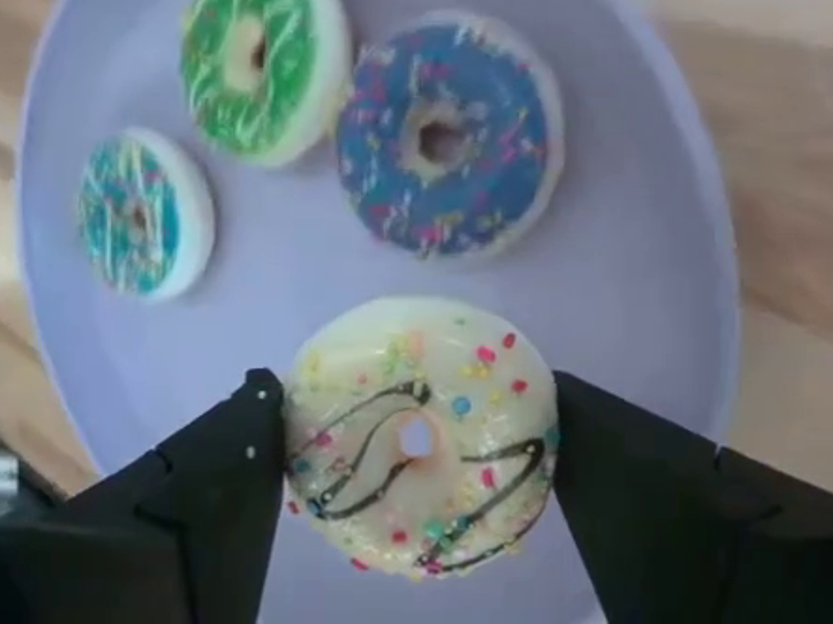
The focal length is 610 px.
> Roughly how far is the lavender plate @ [613, 284] from the blue donut @ [448, 81] in the actual scene?
51 mm or so.
> how wide would u say the blue donut @ [448, 81] is
The blue donut @ [448, 81]: about 45 mm.
> Judging by the image, how wide do you think the tiny cream donut @ [422, 408] is?
About 41 mm, judging by the image.
> Which is farther out, the lavender plate @ [613, 284] or the tiny cream donut @ [422, 408]?
The farther one is the lavender plate.
> depth from camera for the blue donut @ [448, 81]
118 mm or so.
